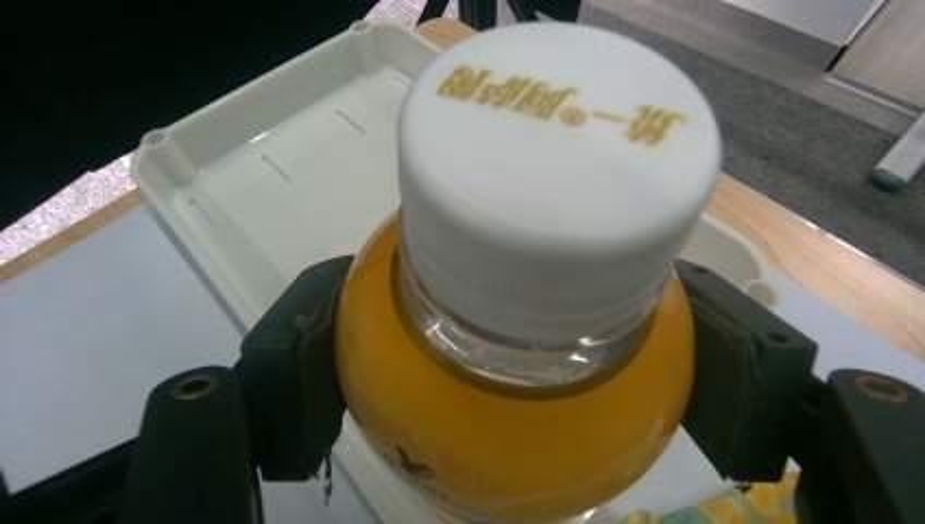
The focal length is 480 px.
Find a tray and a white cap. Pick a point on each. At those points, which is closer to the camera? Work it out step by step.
Tray: pixel (265, 175), depth ≈ 32.1 cm
White cap: pixel (559, 134), depth ≈ 5.1 cm
Comparison: 5.1 < 32.1
Closer to the camera: white cap
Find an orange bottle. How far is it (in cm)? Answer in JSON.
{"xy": [515, 328], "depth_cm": 5.8}
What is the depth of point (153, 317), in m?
0.271
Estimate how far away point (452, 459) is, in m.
0.067
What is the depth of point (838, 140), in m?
1.176
